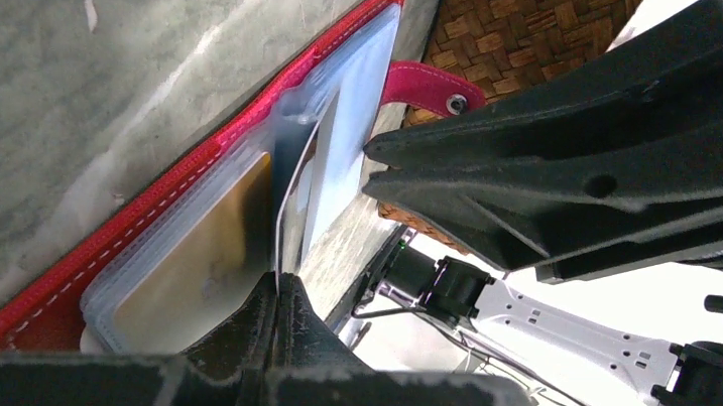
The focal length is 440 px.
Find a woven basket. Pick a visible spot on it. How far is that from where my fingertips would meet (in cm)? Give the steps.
Where the fingertips would meet: at (283, 282), depth ≈ 14.9 cm
Woven basket: at (517, 34), depth ≈ 20.4 cm
Ahead = object depth − fingertip depth = 20.4 − 14.9 = 5.5 cm
Right of the fingertips ≈ 10.9 cm
Down from the fingertips ≈ -11.1 cm
Distance = √(ahead² + right² + down²) = √(5.5² + 10.9² + (-11.1)²) = 16.5 cm
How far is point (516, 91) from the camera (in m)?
0.221
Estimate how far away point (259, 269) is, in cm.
14.5
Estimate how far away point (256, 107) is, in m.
0.106
